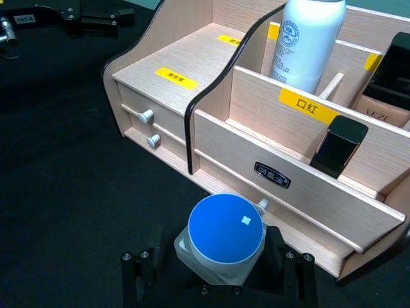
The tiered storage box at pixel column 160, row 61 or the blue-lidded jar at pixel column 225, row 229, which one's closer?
blue-lidded jar

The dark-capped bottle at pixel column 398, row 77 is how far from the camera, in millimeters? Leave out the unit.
174

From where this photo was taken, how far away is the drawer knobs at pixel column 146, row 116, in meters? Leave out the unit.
0.250

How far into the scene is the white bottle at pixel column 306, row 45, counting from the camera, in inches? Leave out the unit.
7.3

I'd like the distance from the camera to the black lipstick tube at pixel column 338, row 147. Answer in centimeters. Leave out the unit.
15.0

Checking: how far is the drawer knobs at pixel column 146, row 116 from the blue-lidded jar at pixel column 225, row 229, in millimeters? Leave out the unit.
136

